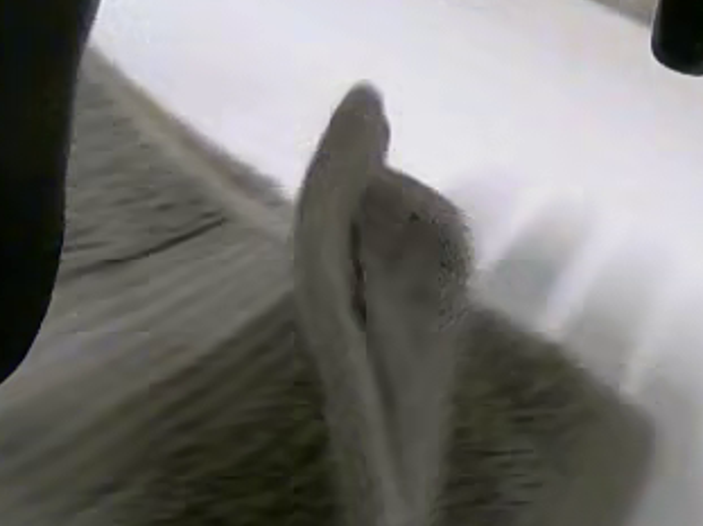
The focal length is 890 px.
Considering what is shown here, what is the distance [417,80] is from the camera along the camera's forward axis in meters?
0.37

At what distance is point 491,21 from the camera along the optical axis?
1.495 feet

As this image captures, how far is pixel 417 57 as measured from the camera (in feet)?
1.28

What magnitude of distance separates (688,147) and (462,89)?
11.5 cm

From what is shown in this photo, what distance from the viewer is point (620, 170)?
36.9cm

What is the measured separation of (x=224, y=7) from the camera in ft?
1.20

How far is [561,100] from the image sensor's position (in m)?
0.41

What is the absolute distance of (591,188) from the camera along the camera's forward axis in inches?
13.74

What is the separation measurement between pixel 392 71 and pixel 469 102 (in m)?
0.04

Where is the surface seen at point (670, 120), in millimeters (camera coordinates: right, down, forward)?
(156, -70, 426)

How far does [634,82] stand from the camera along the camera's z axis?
452mm

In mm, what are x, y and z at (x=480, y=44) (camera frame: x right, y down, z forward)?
(62, -105, 425)

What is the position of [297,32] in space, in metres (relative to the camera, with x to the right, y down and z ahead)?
(-0.022, -0.095, 0.372)

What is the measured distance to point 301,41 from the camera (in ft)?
1.20

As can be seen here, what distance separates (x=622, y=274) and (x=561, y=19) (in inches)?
9.24

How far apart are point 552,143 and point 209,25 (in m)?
0.15
